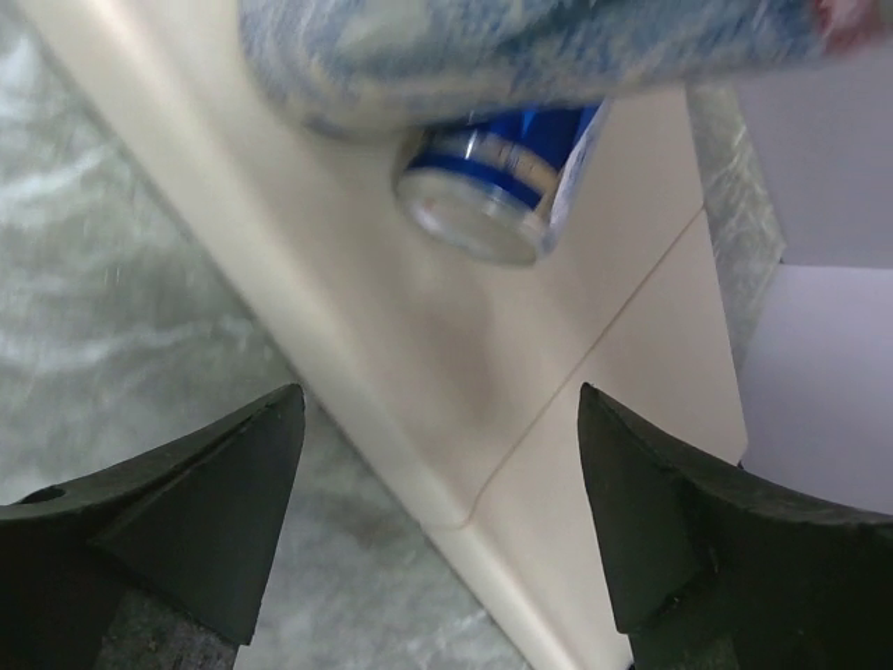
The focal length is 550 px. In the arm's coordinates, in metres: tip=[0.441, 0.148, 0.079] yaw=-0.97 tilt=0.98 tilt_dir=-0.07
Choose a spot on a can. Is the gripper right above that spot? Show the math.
Can: pixel (489, 187)
Where the gripper would land: (346, 370)
Error right in the image ~ 0.016 m
Error up in the image ~ 0.057 m
Image right, in the arm's axes = (cos(yaw), sin(yaw)) = (cos(-0.97), sin(-0.97)) = (0.565, -0.825)
Image up, in the arm's axes = (-sin(yaw), cos(yaw)) = (0.825, 0.565)
Move = error right * image right + error up * image up = 0.016 * (0.565, -0.825) + 0.057 * (0.825, 0.565) = (0.056, 0.019) m
Target = tip + move = (0.441, 0.148) + (0.056, 0.019) = (0.497, 0.167) m
Length of the move = sqrt(0.056**2 + 0.019**2) = 0.059 m
Lined up (within 0.02 m)? 0.059 >= 0.02, so no
